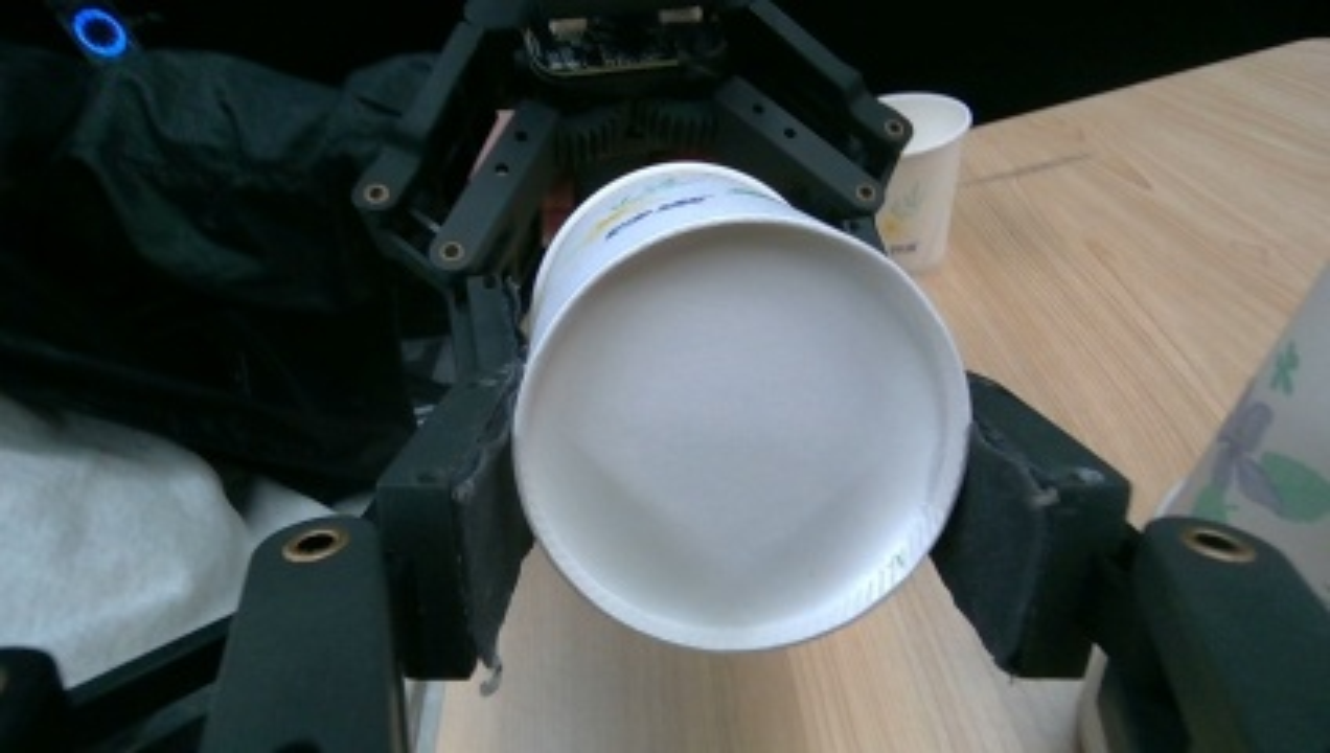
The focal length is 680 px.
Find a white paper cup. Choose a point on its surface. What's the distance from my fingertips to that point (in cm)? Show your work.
Where the fingertips would meet: pixel (717, 415), depth ≈ 11.2 cm
White paper cup: pixel (741, 421), depth ≈ 8.1 cm
Ahead = object depth − fingertip depth = 8.1 − 11.2 = -3.1 cm
Right of the fingertips ≈ 0.0 cm
Down from the fingertips ≈ -0.1 cm
Total distance = √(ahead² + right² + down²) = √((-3.1)² + 0.0² + (-0.1)²) = 3.1 cm
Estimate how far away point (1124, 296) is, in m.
0.335
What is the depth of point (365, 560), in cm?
6.5
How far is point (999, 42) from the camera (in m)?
0.589
